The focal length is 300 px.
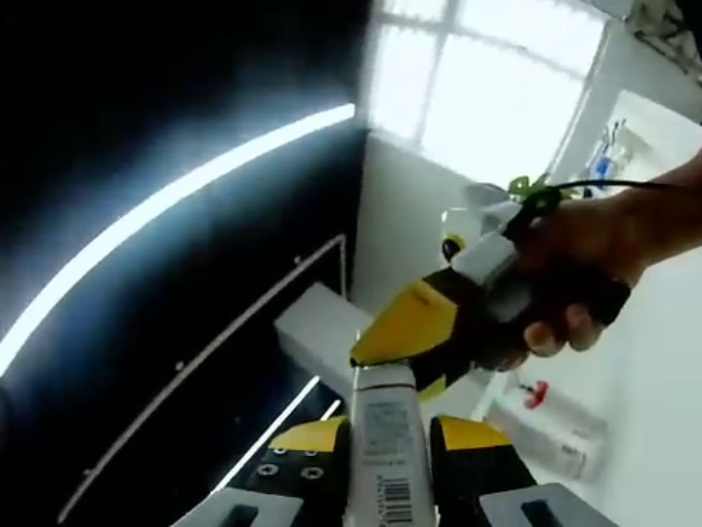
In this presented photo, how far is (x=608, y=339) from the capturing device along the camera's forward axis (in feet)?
1.258

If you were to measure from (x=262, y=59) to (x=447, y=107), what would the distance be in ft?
4.968

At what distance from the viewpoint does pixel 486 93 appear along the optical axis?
1.881m

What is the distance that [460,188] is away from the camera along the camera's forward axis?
250.5cm

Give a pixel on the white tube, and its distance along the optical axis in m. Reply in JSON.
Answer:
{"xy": [389, 492], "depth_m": 0.072}

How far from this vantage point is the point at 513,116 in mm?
1843

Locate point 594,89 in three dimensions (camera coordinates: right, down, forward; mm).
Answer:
(1568, -1227, 1265)

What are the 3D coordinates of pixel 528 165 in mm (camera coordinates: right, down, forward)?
(1367, -794, 1982)

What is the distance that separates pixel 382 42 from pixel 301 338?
295.6 cm

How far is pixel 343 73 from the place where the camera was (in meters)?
2.442

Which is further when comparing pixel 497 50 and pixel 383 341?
pixel 497 50

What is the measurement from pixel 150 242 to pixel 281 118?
139.2 centimetres

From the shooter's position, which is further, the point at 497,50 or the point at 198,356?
the point at 198,356

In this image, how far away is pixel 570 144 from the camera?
1.609 metres

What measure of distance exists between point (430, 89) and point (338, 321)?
2.431 meters

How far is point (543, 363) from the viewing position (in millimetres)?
653

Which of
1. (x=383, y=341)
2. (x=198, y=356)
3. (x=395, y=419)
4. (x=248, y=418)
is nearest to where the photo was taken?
(x=395, y=419)

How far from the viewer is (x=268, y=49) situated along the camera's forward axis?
1.758 meters
